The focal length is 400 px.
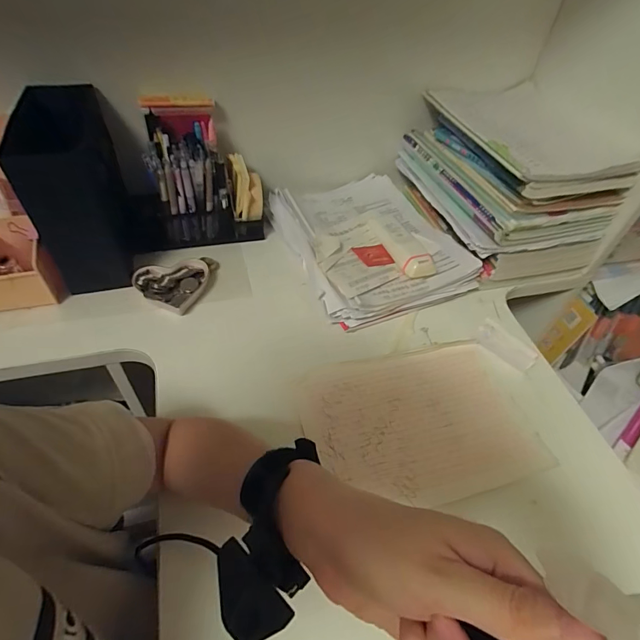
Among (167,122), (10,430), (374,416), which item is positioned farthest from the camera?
(167,122)

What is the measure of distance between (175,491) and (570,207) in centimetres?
62.0

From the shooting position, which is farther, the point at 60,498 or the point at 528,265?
the point at 528,265

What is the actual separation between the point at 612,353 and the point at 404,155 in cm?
72.7

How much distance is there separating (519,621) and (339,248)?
1.645ft

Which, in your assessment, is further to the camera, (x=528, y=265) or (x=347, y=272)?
(x=528, y=265)

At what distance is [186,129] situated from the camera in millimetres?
592

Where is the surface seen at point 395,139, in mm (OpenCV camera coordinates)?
(161, -382, 851)

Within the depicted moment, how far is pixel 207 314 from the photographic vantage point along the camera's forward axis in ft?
1.814

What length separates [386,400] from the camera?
1.605ft

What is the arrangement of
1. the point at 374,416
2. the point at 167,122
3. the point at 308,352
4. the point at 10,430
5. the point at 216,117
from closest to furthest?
1. the point at 10,430
2. the point at 374,416
3. the point at 308,352
4. the point at 167,122
5. the point at 216,117

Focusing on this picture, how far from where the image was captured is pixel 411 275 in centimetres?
58.4

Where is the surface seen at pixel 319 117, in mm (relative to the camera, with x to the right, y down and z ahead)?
(-1, -405, 802)

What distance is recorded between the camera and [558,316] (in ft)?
2.495

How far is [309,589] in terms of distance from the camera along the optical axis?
35.3 centimetres

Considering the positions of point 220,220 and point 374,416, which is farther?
point 220,220

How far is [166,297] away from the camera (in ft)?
1.790

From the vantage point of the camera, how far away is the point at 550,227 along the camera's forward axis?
1.885 feet

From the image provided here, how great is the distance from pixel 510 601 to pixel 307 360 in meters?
0.374

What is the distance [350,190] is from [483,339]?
373 millimetres

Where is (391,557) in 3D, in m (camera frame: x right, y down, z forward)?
(0.030, 0.098, 0.167)

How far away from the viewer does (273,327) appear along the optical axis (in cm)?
54.0

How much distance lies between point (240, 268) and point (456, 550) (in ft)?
1.734
